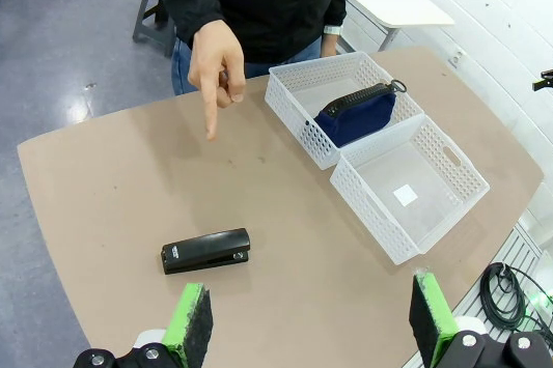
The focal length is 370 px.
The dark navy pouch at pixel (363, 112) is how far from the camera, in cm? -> 71
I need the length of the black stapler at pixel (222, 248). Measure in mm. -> 114
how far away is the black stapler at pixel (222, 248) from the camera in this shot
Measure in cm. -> 47
